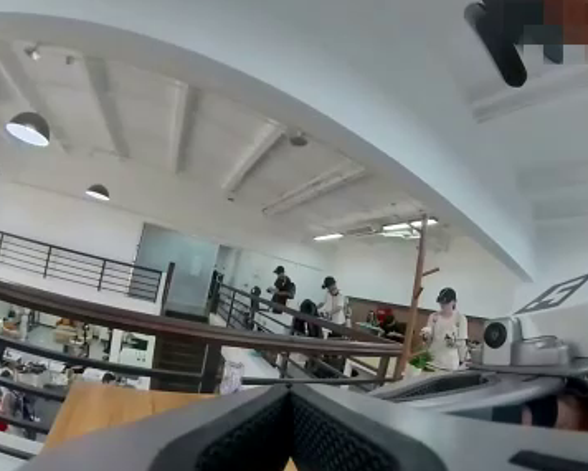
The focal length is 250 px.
From the camera, how far is the spot at pixel (124, 167)? Tell me briefly.
I'd estimate 5.28 m.
Measure the straight-line distance from the spot at pixel (126, 144) to the spot at pixel (88, 422). Tell me briefly.
It's about 5.76 m.
From where this photo was taken, how far away is the spot at pixel (486, 133)? Tell me briefly.
Around 2.21 m.
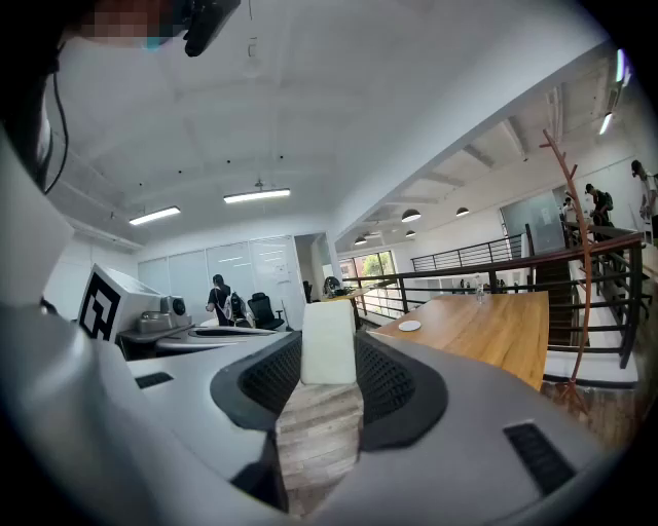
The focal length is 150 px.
From the camera, how far is the small white dish at (410, 326)? Tell me briefly.
I'd estimate 0.86 m.
Measure the straight-line distance from the spot at pixel (356, 159) to the small white dish at (410, 326). Tell me briefly.
It's about 2.47 m.
From where this photo was taken, how far away is the spot at pixel (430, 176)? Tell me briefly.
Around 3.94 m.
